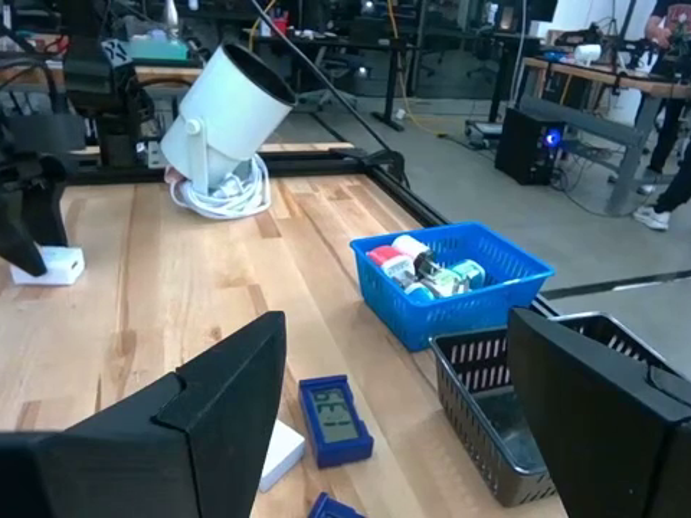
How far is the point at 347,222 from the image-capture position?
615 millimetres

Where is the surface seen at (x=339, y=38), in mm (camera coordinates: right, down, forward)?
(-52, -1842, 3903)

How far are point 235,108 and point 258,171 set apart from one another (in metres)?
0.111

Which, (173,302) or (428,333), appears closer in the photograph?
(428,333)

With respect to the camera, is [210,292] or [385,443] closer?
[385,443]

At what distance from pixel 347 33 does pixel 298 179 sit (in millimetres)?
3652

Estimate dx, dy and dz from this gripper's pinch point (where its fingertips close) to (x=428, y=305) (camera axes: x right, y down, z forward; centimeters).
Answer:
(4.9, 1.7, 24.7)

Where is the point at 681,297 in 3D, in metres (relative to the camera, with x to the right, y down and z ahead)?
(1.610, 0.183, 2.170)

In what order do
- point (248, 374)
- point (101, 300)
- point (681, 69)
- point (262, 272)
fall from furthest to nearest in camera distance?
point (681, 69) > point (262, 272) > point (101, 300) > point (248, 374)

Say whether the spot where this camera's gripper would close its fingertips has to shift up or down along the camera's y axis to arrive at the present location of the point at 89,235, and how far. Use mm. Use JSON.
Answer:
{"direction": "up", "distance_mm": 45}

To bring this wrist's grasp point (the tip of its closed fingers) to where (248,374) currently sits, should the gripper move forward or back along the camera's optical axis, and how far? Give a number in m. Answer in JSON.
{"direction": "back", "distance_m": 0.028}

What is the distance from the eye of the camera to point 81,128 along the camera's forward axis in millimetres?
422

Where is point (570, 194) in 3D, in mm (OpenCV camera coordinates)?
(1644, -467, 3351)

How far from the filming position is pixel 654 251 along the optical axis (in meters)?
2.582

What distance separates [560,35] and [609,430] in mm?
3821

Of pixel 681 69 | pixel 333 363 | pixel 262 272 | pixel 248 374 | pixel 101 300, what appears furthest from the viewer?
pixel 681 69

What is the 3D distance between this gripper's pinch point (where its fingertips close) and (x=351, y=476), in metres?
0.206

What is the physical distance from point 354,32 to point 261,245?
12.751 ft

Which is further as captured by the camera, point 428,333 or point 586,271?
point 586,271

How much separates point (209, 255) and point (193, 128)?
16.4 centimetres

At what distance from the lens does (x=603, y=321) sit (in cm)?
35.0

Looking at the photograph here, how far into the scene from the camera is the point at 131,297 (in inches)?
17.01

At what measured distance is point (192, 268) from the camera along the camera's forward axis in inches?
19.14

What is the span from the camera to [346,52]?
425.9 centimetres

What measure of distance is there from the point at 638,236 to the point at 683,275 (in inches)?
18.02

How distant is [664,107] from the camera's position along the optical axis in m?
3.061

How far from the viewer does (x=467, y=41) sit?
4.220 meters
